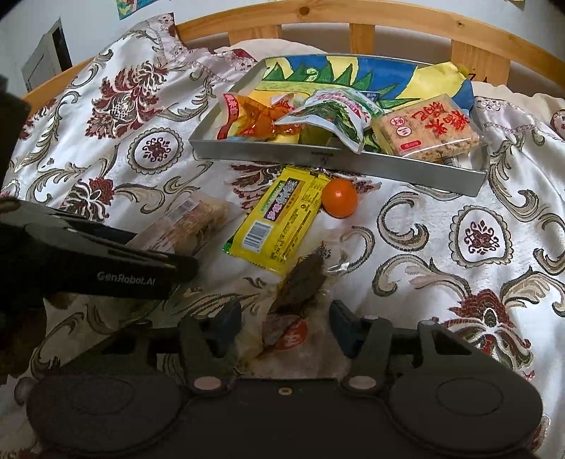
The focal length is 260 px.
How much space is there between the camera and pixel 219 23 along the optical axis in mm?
415

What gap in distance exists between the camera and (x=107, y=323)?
0.519ft

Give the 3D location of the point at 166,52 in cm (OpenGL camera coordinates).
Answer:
(-24.2, 39.3, -39.4)

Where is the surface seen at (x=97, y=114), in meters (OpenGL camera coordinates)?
(-0.331, 0.228, -0.337)

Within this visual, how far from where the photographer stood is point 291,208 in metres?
0.227

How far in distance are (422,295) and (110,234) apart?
0.231 m

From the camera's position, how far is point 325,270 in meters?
0.187

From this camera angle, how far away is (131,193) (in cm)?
27.6

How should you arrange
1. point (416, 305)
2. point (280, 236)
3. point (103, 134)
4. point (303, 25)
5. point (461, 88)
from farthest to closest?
point (303, 25)
point (103, 134)
point (461, 88)
point (280, 236)
point (416, 305)

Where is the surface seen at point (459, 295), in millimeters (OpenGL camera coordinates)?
(103, -30, -130)

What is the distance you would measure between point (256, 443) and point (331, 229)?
0.630ft

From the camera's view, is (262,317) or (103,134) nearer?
(262,317)

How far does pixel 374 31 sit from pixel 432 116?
0.885ft

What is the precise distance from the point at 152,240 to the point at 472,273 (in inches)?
9.40

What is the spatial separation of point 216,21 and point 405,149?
1.690ft

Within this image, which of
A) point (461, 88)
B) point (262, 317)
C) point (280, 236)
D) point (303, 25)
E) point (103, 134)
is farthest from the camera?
point (303, 25)

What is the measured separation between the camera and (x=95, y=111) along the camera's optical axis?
336mm

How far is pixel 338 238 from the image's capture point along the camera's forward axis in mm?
208

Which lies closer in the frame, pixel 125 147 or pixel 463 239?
pixel 463 239

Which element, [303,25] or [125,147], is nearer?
[125,147]

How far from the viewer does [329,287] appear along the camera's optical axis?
0.178 m

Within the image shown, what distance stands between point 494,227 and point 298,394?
0.229 m

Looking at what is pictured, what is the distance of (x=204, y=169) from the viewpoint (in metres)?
0.303
